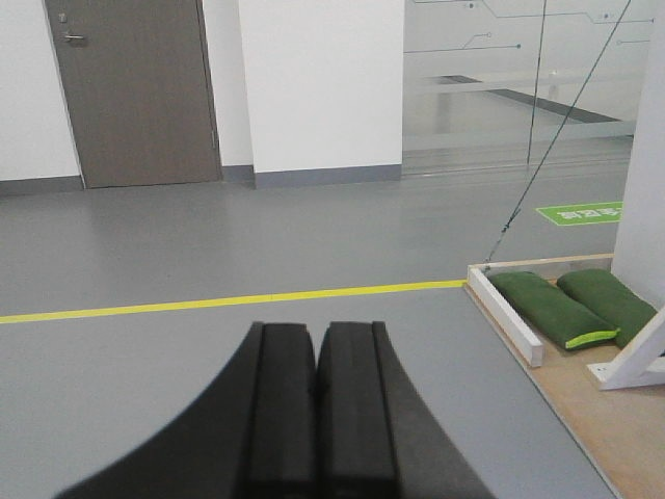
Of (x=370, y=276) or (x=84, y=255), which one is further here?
(x=84, y=255)

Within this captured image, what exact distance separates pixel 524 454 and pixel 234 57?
9.073ft

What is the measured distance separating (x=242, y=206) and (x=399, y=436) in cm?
294.4

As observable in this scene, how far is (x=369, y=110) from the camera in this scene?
10.432 feet

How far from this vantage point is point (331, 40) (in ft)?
9.902

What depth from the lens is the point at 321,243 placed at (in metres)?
2.435

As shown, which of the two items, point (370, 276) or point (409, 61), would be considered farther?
point (409, 61)

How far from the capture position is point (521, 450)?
4.057 ft

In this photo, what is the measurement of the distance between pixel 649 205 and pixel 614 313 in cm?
39.0

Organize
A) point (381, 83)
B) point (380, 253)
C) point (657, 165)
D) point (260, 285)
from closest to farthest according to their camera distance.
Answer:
point (657, 165)
point (260, 285)
point (380, 253)
point (381, 83)

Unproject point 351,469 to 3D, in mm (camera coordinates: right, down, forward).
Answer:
(5, 39, 83)

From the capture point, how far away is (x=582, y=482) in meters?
1.145

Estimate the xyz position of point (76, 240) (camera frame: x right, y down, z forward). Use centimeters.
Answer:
(-123.4, 7.2, 263.2)

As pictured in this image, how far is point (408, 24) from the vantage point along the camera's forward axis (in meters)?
3.112

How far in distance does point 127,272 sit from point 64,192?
4.968ft

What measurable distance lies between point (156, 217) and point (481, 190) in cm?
188.9

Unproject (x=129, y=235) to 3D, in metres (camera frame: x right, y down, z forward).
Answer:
(-0.977, 0.047, 2.658)

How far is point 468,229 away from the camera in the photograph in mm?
2517

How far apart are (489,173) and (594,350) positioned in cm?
196.5

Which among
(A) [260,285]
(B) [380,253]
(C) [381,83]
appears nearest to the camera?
(A) [260,285]

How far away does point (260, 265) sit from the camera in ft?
7.368

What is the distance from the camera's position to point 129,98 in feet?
10.717

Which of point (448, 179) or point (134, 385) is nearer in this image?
point (134, 385)
